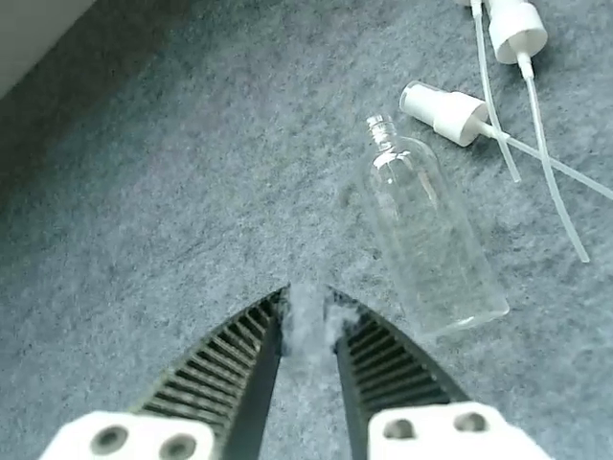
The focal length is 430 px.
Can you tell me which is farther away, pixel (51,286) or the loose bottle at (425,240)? I'd go with pixel (51,286).
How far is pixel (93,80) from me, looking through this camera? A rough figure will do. About 37 cm from the camera.
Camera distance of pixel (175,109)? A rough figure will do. Roughly 32 cm.
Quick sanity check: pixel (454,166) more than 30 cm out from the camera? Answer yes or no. No.
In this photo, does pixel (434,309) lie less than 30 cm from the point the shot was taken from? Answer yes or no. Yes.
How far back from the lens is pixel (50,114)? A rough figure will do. Maybe 40 cm.
